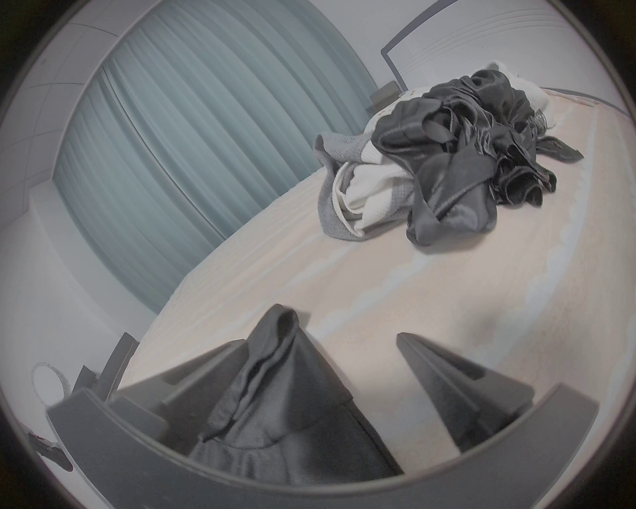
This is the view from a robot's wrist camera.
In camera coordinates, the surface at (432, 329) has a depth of 0.079 metres.
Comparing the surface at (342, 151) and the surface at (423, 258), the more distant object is the surface at (342, 151).
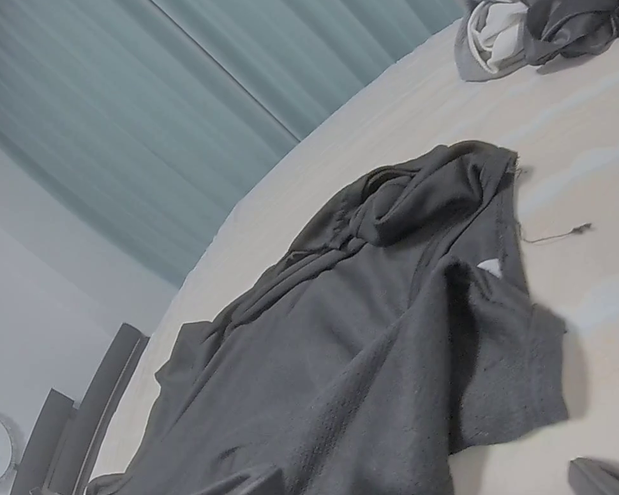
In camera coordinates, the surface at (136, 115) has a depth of 1.805 metres.
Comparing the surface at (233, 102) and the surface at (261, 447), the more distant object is the surface at (233, 102).
